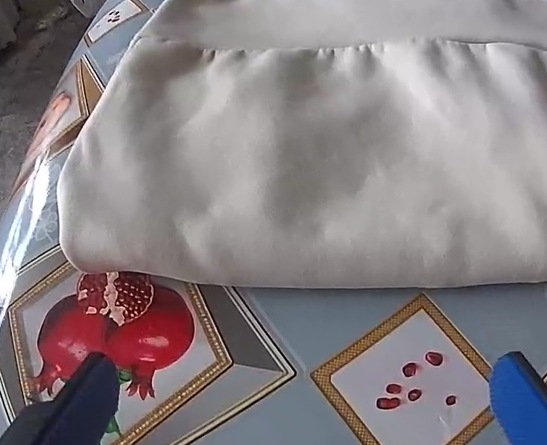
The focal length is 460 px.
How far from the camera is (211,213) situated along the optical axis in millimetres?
219

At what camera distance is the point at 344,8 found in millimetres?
304

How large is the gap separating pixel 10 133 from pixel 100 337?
3.470ft

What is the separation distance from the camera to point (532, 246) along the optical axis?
0.630 feet

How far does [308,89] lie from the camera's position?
0.868ft

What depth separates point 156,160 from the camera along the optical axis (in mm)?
239

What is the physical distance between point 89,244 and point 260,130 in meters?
0.11

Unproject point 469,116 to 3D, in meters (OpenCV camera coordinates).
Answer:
(0.108, -0.059, 0.233)

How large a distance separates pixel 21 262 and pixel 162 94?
13.3 cm

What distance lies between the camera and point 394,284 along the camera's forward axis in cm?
20.5

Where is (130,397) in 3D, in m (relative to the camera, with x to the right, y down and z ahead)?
(-0.066, 0.079, 0.192)

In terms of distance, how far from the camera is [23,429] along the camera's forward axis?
0.08 m

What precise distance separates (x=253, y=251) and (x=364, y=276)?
0.05 meters

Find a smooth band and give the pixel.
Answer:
(373,18)

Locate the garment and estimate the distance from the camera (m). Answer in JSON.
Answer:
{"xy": [373, 148], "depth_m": 0.240}

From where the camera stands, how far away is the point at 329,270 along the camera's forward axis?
20.5 cm

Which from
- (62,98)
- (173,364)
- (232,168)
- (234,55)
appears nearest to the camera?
(173,364)

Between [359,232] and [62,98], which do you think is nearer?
[359,232]
